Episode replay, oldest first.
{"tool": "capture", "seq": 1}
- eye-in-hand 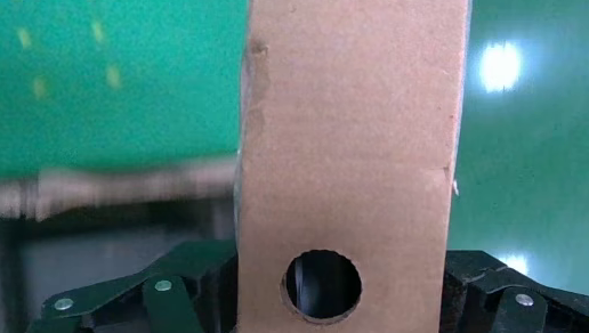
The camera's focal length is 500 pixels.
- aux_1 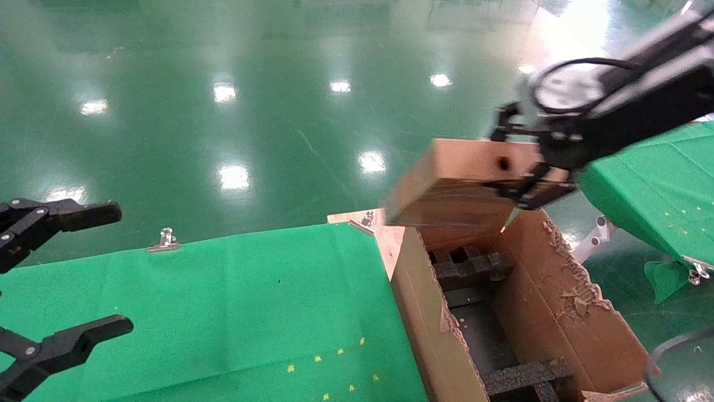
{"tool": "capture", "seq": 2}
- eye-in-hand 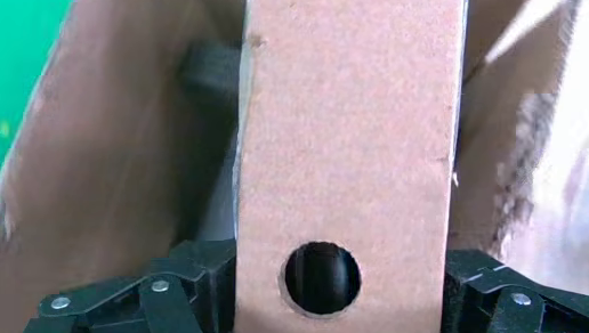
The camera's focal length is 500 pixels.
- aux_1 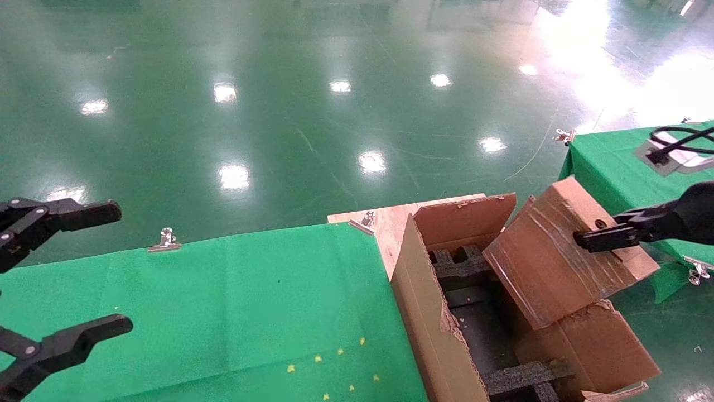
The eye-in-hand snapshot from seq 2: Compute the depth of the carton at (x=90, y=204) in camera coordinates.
About 40.3 cm.
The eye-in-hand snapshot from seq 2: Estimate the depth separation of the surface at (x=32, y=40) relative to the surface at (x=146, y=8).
About 16.4 cm.
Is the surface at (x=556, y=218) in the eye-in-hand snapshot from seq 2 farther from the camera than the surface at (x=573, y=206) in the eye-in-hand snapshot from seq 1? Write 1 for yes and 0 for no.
1
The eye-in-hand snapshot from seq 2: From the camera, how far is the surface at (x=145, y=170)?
About 47.7 cm.
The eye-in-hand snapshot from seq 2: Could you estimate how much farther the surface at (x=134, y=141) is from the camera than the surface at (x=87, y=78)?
About 8.1 cm.
